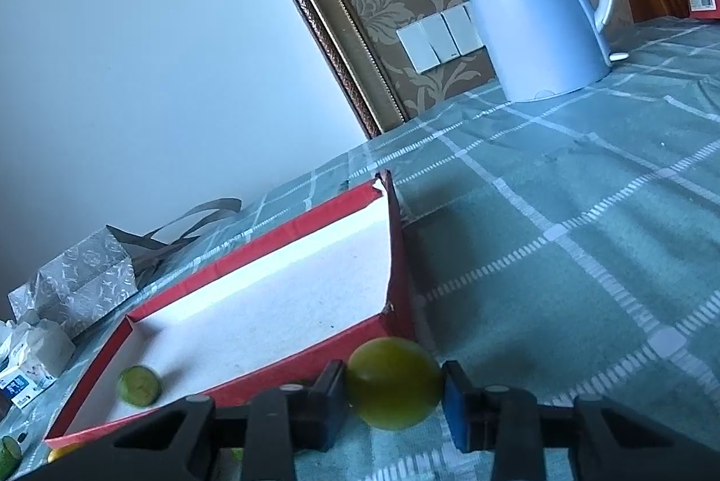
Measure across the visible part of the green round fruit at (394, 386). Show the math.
Actual span ≈ 3.0 cm
Edges: (391, 337), (398, 430)
Span in the image = √((398 - 391)² + (430 - 337)²) = 93 px
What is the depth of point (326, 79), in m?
0.732
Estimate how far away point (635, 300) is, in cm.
16.5
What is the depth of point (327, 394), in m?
0.101
